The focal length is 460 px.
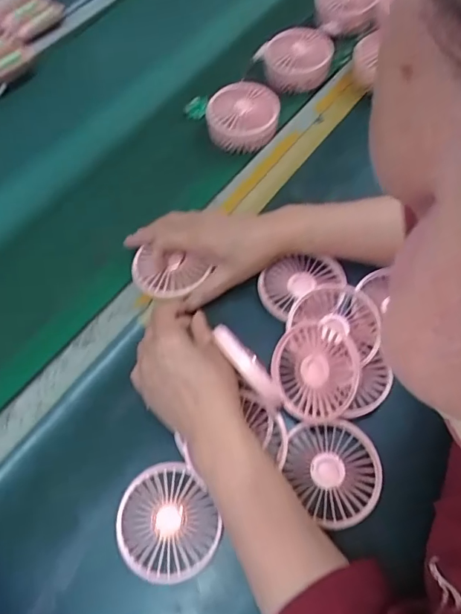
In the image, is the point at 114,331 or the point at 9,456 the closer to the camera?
the point at 9,456

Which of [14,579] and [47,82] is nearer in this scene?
[14,579]

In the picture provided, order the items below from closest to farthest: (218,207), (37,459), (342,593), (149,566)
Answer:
(342,593) → (149,566) → (37,459) → (218,207)

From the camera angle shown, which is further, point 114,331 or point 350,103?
point 350,103

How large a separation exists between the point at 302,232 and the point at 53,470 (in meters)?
0.33

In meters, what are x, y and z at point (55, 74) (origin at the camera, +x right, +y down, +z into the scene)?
(-0.267, -0.354, 0.705)

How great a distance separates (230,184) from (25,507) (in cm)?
39.9

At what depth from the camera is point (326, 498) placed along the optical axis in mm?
396

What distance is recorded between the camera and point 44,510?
40.1cm

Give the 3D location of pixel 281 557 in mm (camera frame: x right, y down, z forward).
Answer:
(38, 186, 343)

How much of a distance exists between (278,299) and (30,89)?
1.713 ft

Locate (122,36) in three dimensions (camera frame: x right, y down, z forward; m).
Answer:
(-0.178, -0.445, 0.760)

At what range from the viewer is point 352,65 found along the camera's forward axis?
0.65m

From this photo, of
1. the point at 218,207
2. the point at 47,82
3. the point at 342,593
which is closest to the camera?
the point at 342,593

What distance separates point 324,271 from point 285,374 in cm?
12.5

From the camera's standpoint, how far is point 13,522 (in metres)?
0.39

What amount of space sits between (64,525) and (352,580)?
24.2cm

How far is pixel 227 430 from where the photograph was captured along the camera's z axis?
37.9cm

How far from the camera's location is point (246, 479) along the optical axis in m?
0.37

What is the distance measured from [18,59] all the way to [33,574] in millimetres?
686

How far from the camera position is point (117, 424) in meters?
0.43

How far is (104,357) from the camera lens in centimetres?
44.4

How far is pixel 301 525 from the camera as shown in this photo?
35.8 cm
